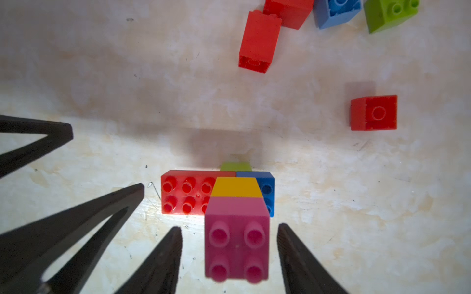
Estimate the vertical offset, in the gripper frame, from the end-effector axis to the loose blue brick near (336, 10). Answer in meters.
Up by 0.123 m
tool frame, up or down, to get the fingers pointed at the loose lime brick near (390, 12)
Up
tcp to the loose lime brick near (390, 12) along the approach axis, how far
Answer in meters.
Approx. 0.132 m
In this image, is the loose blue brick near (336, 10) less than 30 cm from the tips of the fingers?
Yes
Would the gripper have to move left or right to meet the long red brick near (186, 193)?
Left
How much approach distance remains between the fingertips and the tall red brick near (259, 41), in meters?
Approx. 0.116 m
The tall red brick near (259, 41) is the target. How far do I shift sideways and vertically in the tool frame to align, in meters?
Right by 0.027 m and up by 0.097 m
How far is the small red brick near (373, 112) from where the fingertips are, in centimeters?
Approx. 17.9 cm
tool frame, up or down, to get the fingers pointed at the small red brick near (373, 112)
Up
